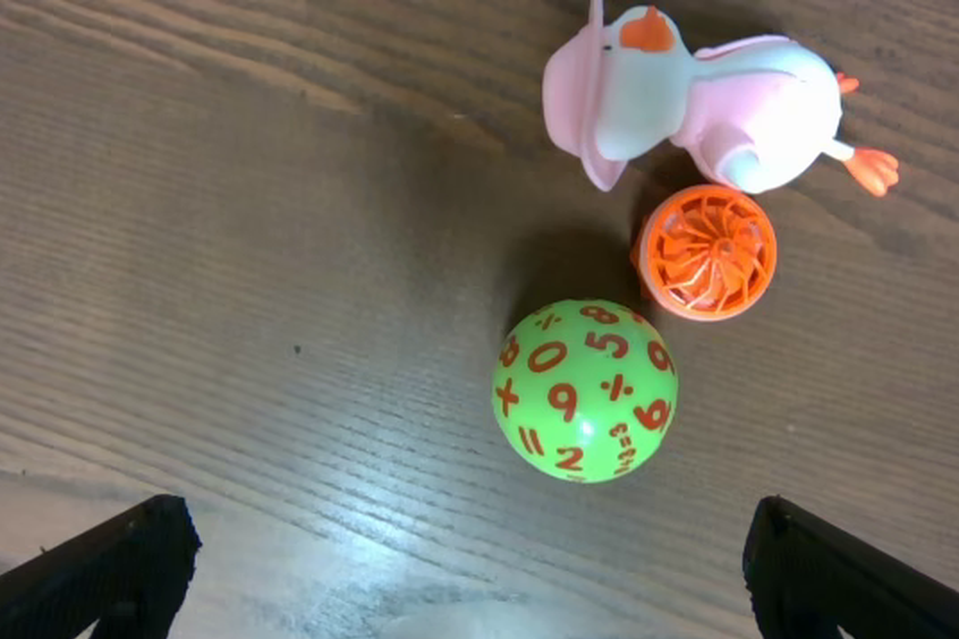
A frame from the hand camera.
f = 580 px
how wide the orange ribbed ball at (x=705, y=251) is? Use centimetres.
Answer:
5.2
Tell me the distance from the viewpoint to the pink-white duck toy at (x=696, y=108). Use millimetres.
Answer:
202
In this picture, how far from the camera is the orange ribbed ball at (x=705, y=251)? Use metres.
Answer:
0.218
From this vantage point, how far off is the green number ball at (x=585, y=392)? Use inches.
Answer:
7.2
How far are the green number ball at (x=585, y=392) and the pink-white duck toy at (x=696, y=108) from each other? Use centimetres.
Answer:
10.8
